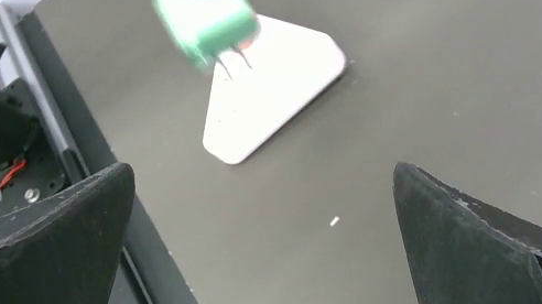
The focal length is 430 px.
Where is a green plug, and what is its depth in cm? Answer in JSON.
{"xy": [209, 19], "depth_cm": 22.8}
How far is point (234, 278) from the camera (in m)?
0.324
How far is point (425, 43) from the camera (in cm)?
36.6
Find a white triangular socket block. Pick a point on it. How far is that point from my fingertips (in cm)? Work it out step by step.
Where the fingertips would meet: at (263, 172), depth ≈ 14.9 cm
White triangular socket block: at (263, 85), depth ≈ 35.4 cm
Ahead = object depth − fingertip depth = 35.4 − 14.9 = 20.5 cm
Right of the fingertips ≈ -0.5 cm
Down from the fingertips ≈ -4.3 cm
Straight-line distance = √(ahead² + right² + down²) = √(20.5² + (-0.5)² + (-4.3)²) = 21.0 cm
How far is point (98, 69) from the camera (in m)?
0.501
